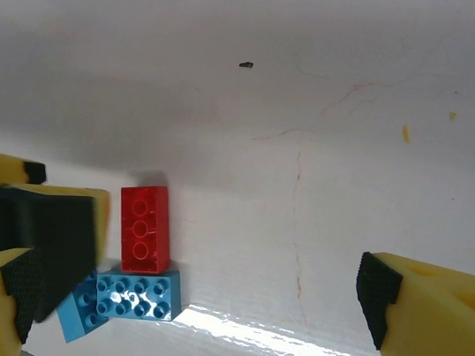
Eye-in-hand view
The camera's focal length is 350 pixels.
Is the red lego @ 145,230 slimmer than 8 cm?

Yes.

Tell me if the blue legos is up or down from the red lego @ 145,230 in this photo.

Down.

